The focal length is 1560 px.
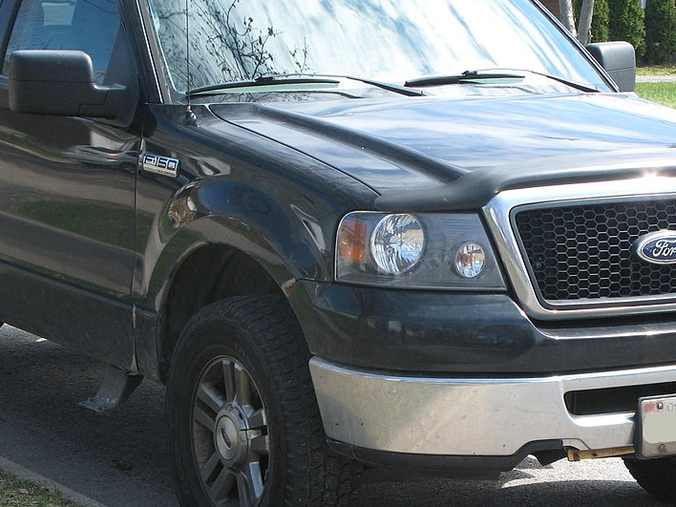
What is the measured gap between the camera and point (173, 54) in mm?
5220

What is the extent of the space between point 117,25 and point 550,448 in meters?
2.19

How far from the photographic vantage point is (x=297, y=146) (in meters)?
4.60

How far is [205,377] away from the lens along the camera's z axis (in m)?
4.78

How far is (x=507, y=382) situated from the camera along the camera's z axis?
4175mm

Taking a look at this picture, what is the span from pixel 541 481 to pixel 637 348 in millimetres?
1631

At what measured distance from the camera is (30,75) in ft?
16.3

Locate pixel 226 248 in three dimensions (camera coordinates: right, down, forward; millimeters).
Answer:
(-338, -14, 4732)

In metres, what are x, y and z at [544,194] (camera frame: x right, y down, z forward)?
(0.56, -0.16, 4.24)

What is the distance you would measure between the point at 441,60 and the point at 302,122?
903mm

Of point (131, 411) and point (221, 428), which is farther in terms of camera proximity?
point (131, 411)

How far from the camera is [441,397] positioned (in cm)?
419

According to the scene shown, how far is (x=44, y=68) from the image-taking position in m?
4.99

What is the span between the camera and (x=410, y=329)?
415 centimetres

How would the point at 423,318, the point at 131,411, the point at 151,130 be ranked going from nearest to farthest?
the point at 423,318 → the point at 151,130 → the point at 131,411

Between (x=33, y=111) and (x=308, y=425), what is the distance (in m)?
1.48

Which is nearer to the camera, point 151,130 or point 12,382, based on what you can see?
point 151,130

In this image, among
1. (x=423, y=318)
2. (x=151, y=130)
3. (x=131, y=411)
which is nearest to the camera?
(x=423, y=318)

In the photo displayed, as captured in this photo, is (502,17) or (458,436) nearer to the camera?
(458,436)

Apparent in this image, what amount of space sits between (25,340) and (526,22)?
3.56 metres

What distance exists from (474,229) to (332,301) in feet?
1.40

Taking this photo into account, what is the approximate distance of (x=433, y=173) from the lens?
435 cm

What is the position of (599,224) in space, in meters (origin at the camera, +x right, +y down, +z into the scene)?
(0.72, -0.08, 4.33)
